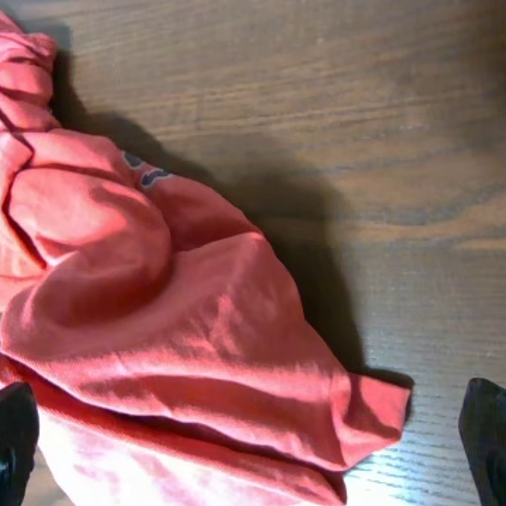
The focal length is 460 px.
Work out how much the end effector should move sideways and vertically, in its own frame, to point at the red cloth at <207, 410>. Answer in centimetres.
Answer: left by 1.8, down by 8.7
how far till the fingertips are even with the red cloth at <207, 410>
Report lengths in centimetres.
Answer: 9.4
